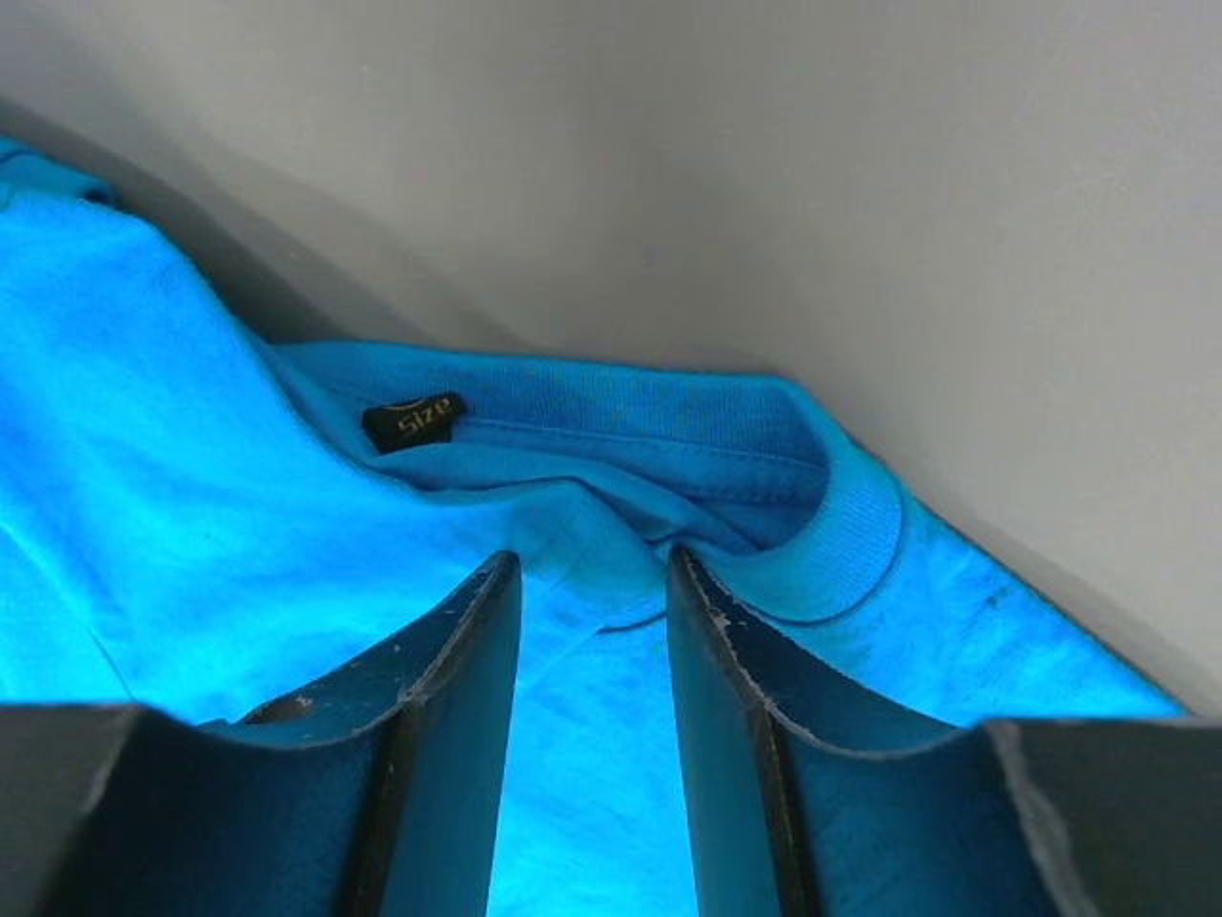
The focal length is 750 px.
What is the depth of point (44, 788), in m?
0.031
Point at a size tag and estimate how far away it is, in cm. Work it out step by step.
Location: (415, 421)
Edges: (367, 433), (462, 413)
Apparent span = sqrt((462 - 367)**2 + (433 - 413)**2) = 97 px
True span ~ 1.8 cm
Distance = focal length * true span / apparent span = 750 * 1.8 / 97 = 13.9 cm
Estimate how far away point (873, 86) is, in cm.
10.2
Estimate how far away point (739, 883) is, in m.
0.073
